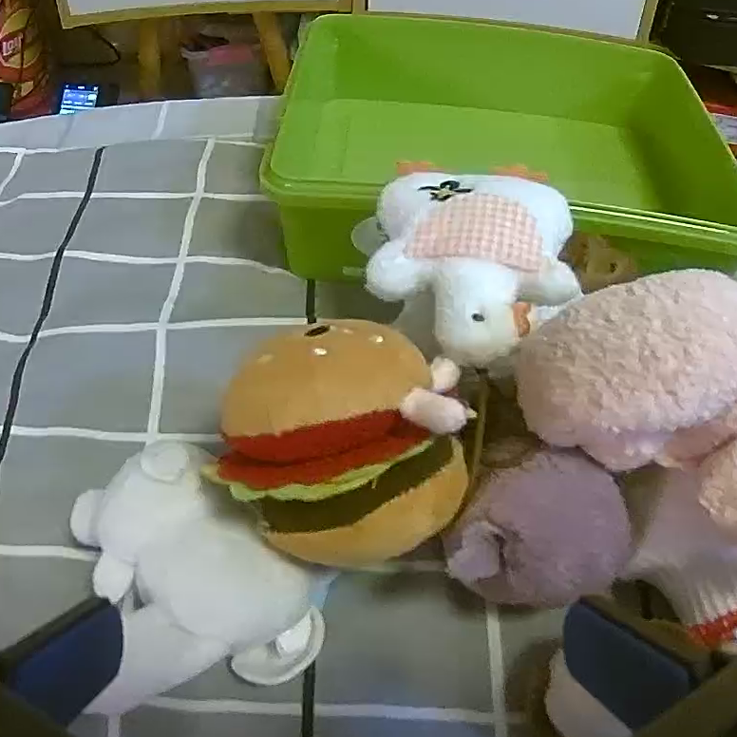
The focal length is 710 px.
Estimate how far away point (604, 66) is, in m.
0.410
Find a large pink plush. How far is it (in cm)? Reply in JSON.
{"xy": [670, 367], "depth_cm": 18.5}
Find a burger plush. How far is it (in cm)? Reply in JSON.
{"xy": [347, 443], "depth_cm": 18.6}
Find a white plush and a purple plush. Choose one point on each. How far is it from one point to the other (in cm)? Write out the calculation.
White plush: pixel (185, 547), depth ≈ 21.6 cm
Purple plush: pixel (537, 528), depth ≈ 20.8 cm
Difference across the image ≈ 10.8 cm
Depth difference = 21.6 - 20.8 = 0.8 cm
Total distance = √(difference across the image² + depth difference²) = √(10.8² + 0.8²) = 10.8 cm
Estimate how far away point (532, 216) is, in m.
0.246
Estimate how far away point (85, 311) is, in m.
0.331
